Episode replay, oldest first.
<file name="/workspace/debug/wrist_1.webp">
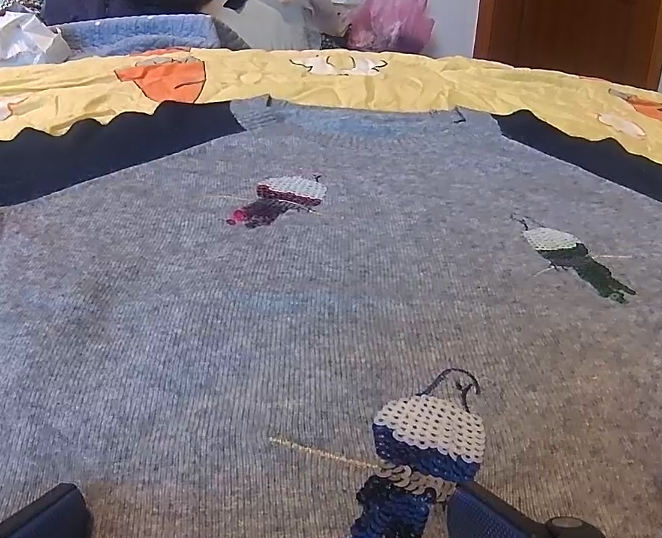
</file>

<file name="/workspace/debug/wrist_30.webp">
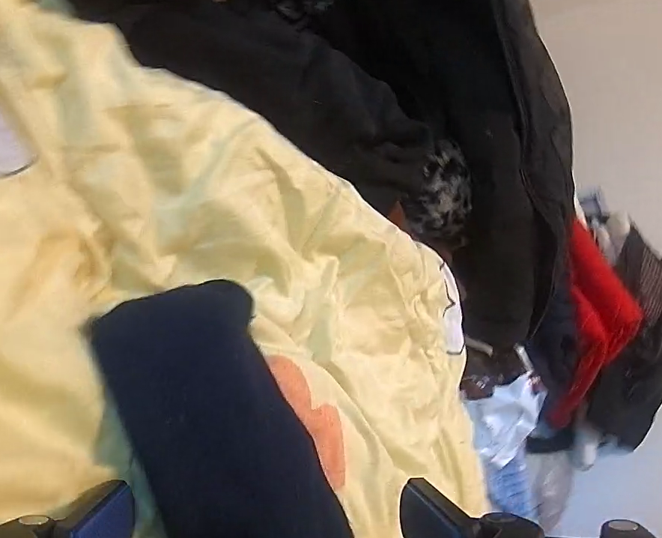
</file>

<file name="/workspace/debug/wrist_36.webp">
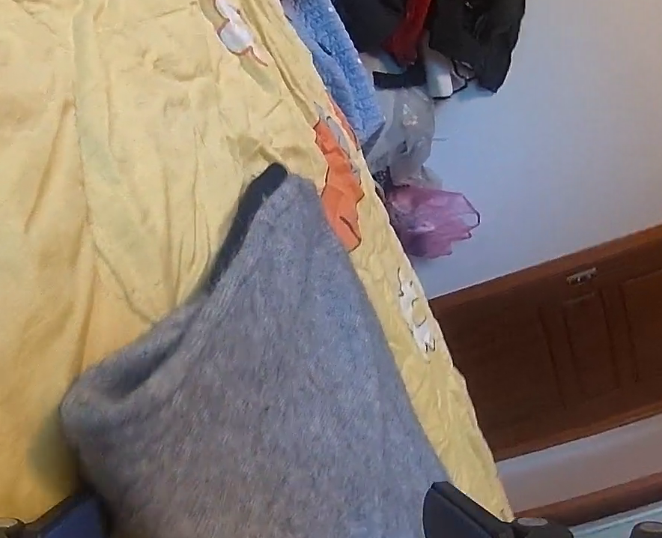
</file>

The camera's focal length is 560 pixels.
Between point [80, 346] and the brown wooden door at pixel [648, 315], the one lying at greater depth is the brown wooden door at pixel [648, 315].
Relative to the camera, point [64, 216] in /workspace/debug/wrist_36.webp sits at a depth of 15.8 centimeters.
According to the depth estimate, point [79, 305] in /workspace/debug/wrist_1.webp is 19.5 centimeters from the camera.
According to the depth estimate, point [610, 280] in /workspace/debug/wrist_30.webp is 145.0 centimeters from the camera.
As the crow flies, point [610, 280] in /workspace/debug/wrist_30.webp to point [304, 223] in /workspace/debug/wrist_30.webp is 145.2 centimeters.
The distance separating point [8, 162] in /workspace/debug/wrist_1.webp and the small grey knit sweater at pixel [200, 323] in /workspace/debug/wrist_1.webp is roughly 21.2 centimeters.
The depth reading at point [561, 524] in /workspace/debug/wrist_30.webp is 199.0 centimeters.
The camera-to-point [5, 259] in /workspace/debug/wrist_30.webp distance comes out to 11.6 centimeters.
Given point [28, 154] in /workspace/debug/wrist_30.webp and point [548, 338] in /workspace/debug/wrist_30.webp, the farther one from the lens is point [548, 338] in /workspace/debug/wrist_30.webp.
